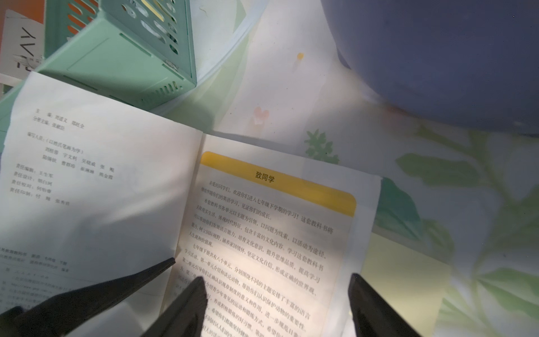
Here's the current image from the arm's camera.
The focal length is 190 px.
> The page @ (x=98, y=162): lateral and vertical shift needed to align the TCP?
139 mm left / 28 mm up.
> remaining end effector advance to the page @ (x=98, y=162)?
75 mm.
